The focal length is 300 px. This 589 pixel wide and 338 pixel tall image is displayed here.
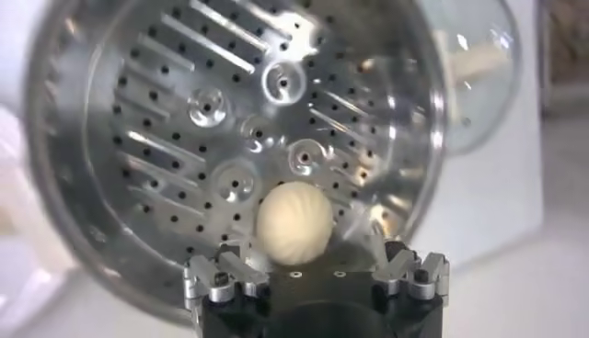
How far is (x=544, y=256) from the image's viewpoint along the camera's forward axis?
21.45 inches

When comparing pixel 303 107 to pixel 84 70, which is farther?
pixel 303 107

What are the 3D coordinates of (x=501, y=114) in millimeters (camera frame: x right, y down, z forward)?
(382, -113, 561)

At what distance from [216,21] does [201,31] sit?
0.056 ft

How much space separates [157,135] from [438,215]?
0.49m

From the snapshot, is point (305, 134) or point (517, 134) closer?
point (305, 134)

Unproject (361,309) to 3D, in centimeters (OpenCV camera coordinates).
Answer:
(2.9, 6.0, 13.4)

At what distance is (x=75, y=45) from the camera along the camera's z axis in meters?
0.21

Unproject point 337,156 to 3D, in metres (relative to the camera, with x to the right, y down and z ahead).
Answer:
(0.043, -0.019, 0.326)

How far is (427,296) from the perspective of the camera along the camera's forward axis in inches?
5.75

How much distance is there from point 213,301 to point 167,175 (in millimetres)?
169

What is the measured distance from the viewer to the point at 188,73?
0.27 meters

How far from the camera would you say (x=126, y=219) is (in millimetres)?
263

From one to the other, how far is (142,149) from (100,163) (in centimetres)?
3.5

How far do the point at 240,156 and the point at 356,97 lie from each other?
0.14m

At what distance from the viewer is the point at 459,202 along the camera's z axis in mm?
562

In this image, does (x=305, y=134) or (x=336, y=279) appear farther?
(x=305, y=134)

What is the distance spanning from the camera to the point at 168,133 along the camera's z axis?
0.904 feet

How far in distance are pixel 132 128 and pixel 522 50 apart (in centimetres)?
65.3

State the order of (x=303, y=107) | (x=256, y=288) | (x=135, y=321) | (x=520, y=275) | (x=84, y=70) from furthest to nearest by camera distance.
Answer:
(x=520, y=275) → (x=135, y=321) → (x=303, y=107) → (x=84, y=70) → (x=256, y=288)

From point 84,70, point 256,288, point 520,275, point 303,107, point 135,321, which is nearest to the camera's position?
point 256,288

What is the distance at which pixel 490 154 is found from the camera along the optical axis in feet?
1.86

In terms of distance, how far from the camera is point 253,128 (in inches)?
11.72
